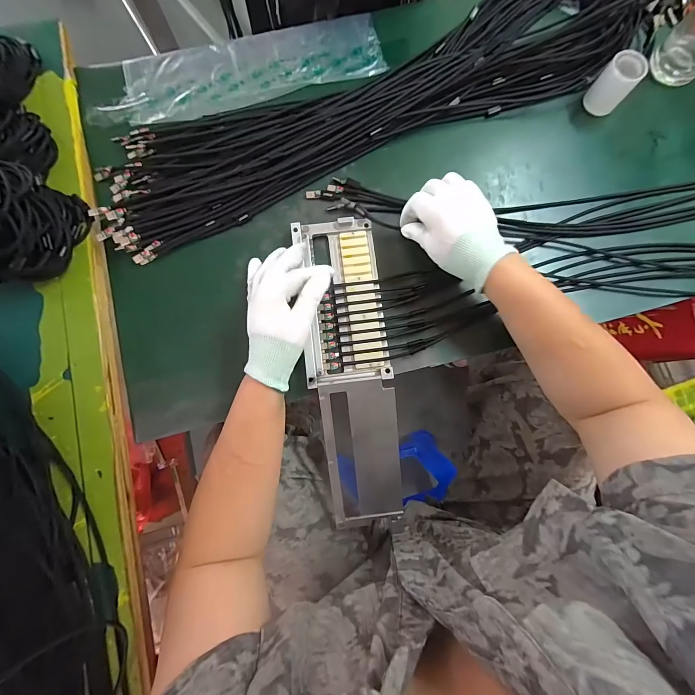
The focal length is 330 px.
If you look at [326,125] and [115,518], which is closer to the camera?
[115,518]

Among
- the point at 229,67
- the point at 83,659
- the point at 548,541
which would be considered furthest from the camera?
the point at 229,67

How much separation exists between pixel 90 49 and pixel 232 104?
1.872 meters

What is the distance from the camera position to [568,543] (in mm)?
236

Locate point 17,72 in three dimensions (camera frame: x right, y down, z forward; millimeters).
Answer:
(-398, -332, 394)

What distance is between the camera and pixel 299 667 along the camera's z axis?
217mm

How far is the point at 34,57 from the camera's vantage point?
0.414 m

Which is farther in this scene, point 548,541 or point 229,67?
point 229,67

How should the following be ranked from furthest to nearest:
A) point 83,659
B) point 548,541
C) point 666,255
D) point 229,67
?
1. point 229,67
2. point 666,255
3. point 83,659
4. point 548,541

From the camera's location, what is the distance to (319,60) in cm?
44.4

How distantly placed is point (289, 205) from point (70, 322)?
29.1 cm

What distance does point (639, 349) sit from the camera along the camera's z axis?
0.636 m

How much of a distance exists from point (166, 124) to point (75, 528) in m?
0.489

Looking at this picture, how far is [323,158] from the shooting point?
16.36 inches

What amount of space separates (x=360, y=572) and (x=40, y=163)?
611 millimetres

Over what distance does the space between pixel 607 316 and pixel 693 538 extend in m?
0.299

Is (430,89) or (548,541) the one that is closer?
(548,541)

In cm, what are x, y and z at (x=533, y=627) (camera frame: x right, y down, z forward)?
(8.8, 13.2, 15.4)

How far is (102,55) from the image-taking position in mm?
1572

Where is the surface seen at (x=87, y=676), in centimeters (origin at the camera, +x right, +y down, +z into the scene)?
(-26.3, 33.3, 33.1)

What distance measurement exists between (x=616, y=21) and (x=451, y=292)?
0.434m

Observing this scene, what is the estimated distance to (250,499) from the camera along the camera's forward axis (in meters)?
0.337

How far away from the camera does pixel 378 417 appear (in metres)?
0.389
